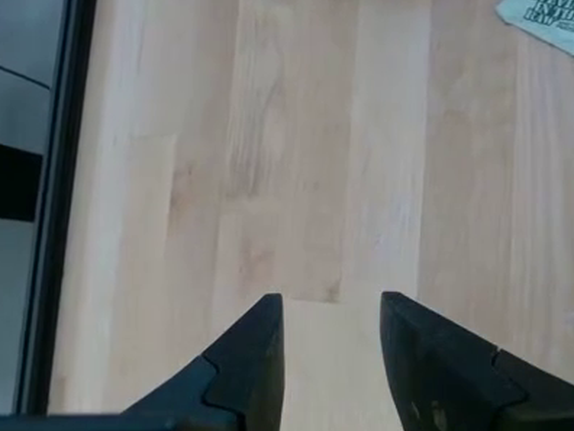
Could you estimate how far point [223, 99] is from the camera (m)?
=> Somewhere near 0.352m.
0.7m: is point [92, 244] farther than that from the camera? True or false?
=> false
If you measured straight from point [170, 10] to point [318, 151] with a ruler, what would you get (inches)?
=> They're about 7.6in apart.
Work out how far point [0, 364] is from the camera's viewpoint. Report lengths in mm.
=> Roughly 1795mm.
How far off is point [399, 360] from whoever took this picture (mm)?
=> Close to 92mm.
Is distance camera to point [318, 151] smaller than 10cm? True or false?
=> false
